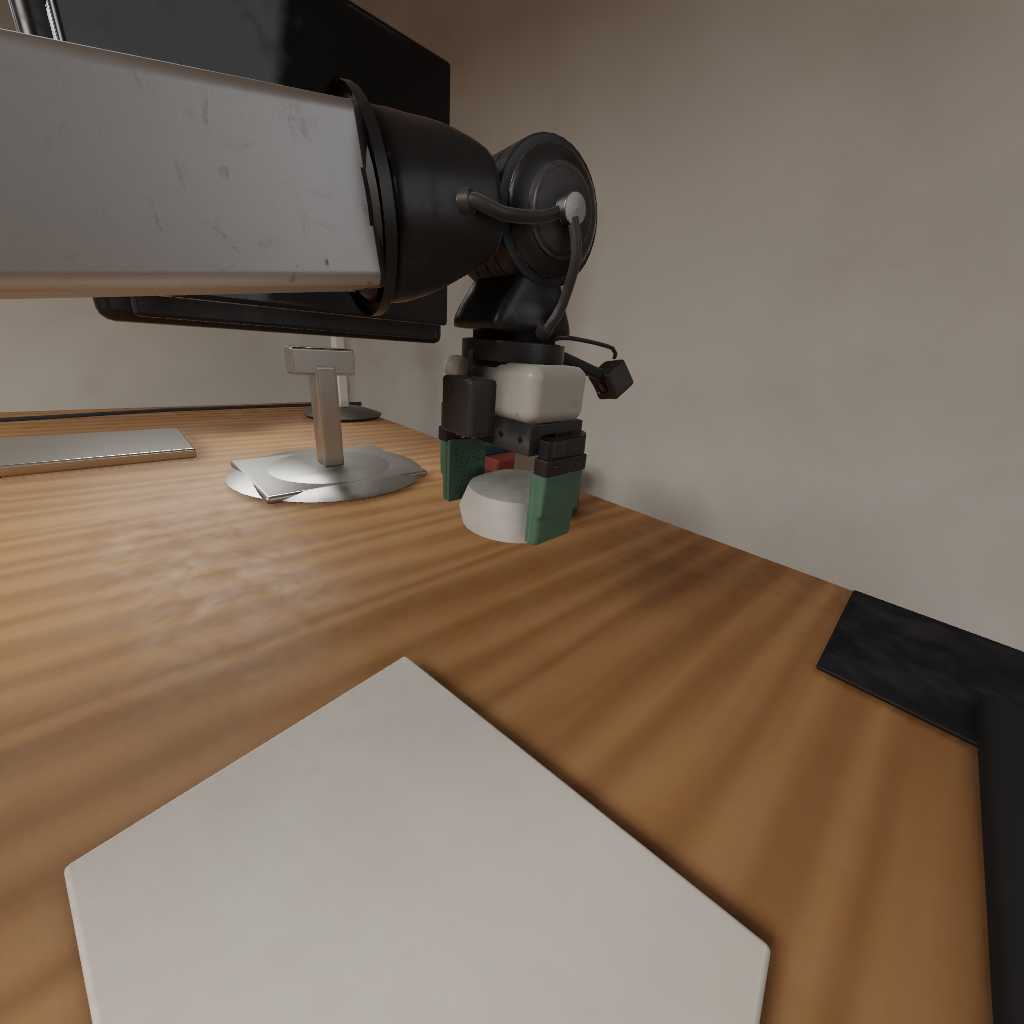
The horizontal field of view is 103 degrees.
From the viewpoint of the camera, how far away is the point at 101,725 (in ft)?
0.99

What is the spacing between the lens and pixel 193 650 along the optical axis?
1.241 feet

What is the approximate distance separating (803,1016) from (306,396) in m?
2.75

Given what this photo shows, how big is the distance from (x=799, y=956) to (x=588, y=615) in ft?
0.95

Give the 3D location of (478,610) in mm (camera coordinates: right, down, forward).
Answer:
(-39, 113, 467)

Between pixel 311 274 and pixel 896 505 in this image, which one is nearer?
pixel 311 274

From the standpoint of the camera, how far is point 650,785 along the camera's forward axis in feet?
0.96

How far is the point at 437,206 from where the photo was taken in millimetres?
185

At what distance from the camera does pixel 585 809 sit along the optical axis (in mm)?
261

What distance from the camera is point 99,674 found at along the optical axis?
0.34m

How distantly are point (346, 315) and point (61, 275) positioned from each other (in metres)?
0.72

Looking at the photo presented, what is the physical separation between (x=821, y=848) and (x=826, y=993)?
7.8 centimetres

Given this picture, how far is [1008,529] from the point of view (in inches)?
28.73

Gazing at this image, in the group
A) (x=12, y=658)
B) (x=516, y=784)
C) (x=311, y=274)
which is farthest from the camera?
(x=12, y=658)

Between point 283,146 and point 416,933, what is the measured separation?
35.2 centimetres

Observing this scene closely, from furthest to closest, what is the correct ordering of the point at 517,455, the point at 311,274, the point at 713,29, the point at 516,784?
the point at 713,29 → the point at 517,455 → the point at 516,784 → the point at 311,274

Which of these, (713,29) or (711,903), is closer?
(711,903)

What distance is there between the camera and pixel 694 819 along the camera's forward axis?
274 millimetres

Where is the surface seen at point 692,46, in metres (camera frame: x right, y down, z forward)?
(0.405, -1.044, 0.912)

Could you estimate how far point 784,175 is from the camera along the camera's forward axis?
84.6cm

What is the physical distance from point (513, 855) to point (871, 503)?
3.298 feet

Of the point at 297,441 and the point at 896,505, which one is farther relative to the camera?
the point at 297,441

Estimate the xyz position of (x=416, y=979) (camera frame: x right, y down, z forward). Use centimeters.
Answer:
(-4.4, 21.4, 18.6)
